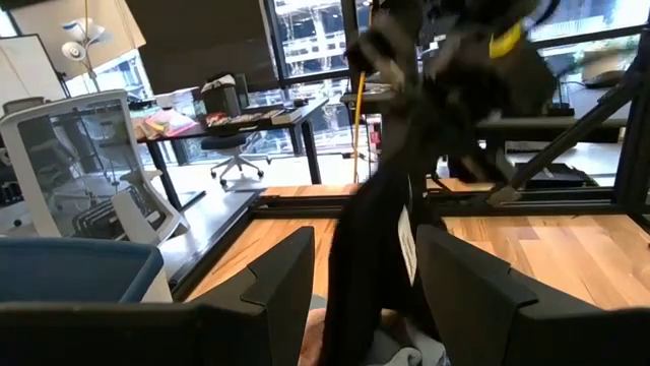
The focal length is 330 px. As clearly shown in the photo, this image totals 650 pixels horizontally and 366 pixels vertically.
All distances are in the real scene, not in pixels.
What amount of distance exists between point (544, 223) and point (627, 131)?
0.632ft

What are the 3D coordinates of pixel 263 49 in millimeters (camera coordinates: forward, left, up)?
(3409, 669, 1427)

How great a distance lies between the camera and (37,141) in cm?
105.8

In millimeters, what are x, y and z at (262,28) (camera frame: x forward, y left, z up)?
(3339, 666, 1607)

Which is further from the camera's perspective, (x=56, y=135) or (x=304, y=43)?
(x=304, y=43)

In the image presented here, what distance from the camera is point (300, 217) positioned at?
2.474 feet

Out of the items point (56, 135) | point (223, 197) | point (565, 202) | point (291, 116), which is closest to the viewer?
point (565, 202)

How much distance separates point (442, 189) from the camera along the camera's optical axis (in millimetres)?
713

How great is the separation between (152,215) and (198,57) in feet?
8.540

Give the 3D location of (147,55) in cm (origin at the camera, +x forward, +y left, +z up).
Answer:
(357.1, 197.4, 143.6)

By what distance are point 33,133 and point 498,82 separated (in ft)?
4.408

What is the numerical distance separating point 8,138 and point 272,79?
2741mm

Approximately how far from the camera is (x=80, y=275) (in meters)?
0.215

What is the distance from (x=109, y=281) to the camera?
0.209 meters

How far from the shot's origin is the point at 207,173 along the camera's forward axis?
371.3 cm

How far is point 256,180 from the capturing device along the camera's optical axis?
356.6 centimetres

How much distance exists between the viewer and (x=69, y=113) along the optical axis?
3.793 ft

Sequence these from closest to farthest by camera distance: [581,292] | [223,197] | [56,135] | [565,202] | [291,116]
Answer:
[581,292]
[565,202]
[56,135]
[291,116]
[223,197]

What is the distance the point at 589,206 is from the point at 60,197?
151.7 centimetres

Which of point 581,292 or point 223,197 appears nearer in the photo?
point 581,292

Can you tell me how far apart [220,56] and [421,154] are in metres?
3.684

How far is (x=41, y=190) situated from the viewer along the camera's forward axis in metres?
1.082

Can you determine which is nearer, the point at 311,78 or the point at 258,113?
the point at 258,113
